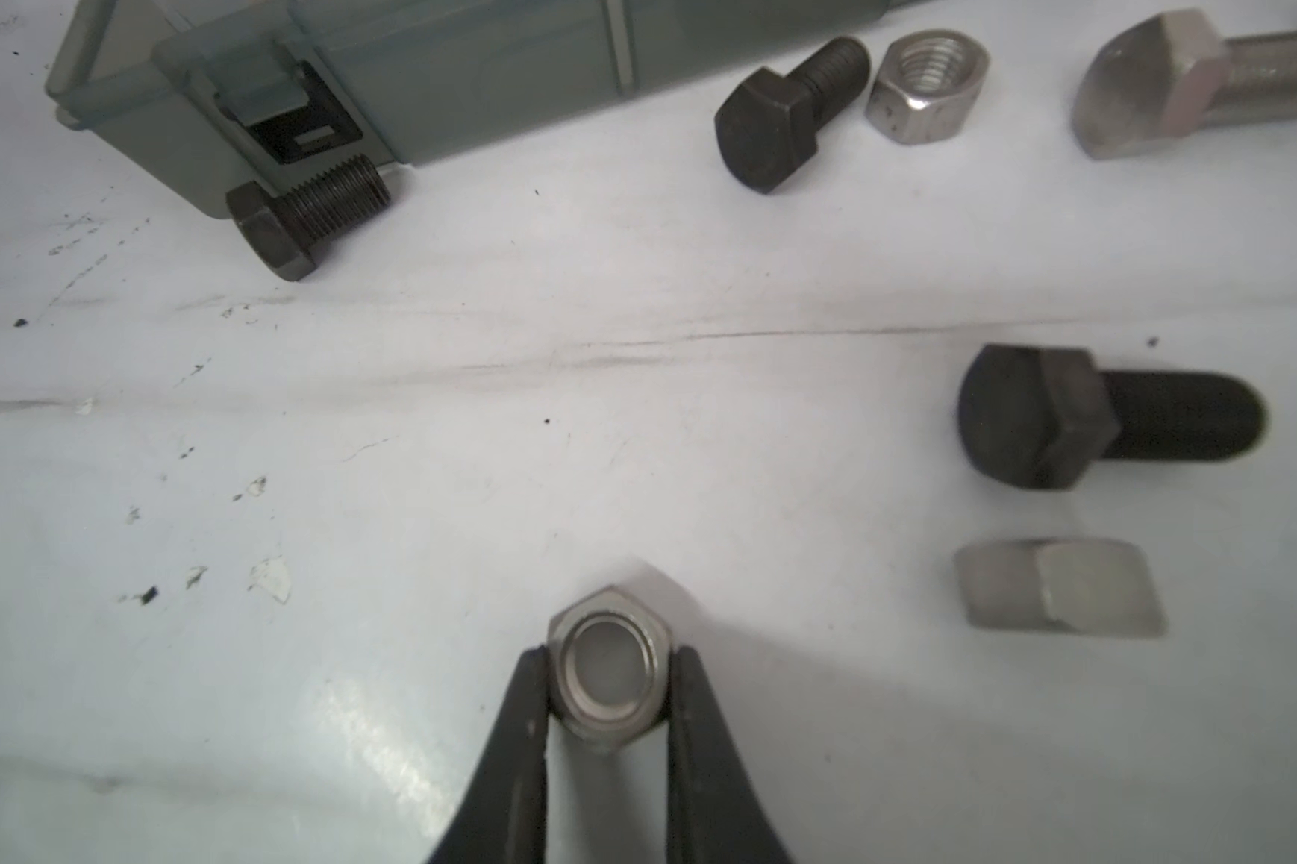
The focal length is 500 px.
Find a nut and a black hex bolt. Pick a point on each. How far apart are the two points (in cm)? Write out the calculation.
Nut: at (936, 63), depth ≈ 12.9 cm
Black hex bolt: at (772, 116), depth ≈ 11.6 cm
Offset across the image ≈ 5.0 cm
Depth offset = 12.9 - 11.6 = 1.3 cm
Straight-line distance = √(offset across the image² + depth offset²) = √(5.0² + 1.3²) = 5.2 cm
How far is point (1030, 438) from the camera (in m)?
0.09
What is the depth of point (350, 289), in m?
0.15
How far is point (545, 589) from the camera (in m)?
0.11
